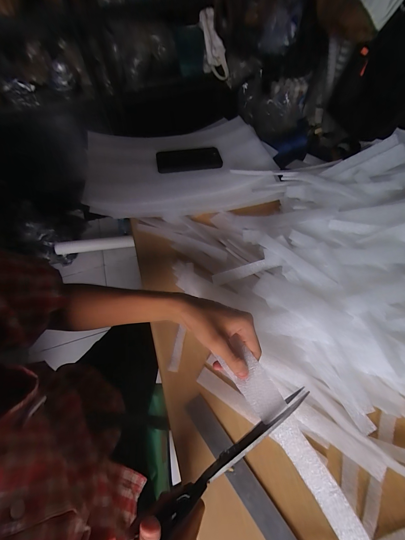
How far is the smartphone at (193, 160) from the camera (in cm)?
58.3
